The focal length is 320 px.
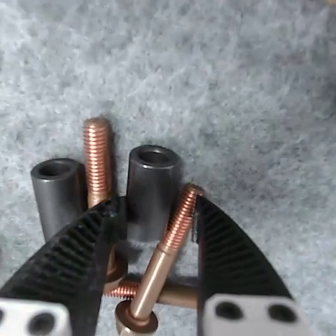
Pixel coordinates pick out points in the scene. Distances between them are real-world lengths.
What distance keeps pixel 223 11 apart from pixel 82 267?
88 mm

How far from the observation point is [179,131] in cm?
11.6

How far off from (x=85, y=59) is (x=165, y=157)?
0.043 meters

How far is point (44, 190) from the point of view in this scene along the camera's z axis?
0.109 meters

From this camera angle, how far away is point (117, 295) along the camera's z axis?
144 mm

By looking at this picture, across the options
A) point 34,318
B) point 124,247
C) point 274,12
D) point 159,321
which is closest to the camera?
point 34,318

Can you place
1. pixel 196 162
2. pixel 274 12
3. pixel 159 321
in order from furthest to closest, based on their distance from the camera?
pixel 159 321 → pixel 196 162 → pixel 274 12

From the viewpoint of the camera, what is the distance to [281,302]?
0.258ft

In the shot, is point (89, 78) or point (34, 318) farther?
point (89, 78)

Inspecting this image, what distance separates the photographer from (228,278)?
89mm

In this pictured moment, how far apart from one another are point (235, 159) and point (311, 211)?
4.1 cm

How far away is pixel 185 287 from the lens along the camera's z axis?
0.481ft

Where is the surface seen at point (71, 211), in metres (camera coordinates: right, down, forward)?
(-0.036, 0.016, 0.117)

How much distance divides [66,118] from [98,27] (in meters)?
0.033

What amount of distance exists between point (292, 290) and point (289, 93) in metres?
0.096

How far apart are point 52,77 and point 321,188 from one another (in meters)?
0.108

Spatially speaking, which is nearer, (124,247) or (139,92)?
(139,92)

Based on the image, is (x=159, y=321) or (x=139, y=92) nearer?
(x=139, y=92)

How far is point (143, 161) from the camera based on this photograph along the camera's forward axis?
110 mm

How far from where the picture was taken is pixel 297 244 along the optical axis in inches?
5.56

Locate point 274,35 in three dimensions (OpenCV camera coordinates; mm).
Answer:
(33, -41, 101)

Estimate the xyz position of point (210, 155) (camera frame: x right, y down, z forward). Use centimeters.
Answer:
(1.6, -0.5, 12.0)

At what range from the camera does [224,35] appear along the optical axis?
0.101 metres
